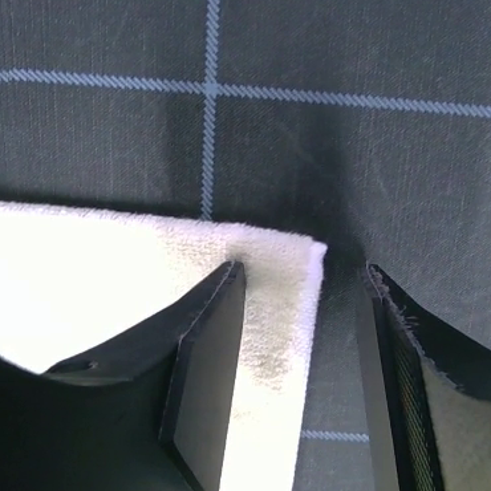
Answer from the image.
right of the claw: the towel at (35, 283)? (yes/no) No
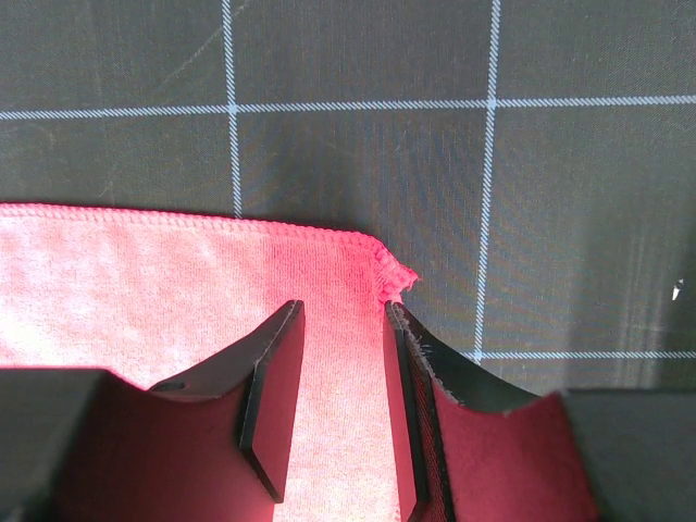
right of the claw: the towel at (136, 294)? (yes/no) No
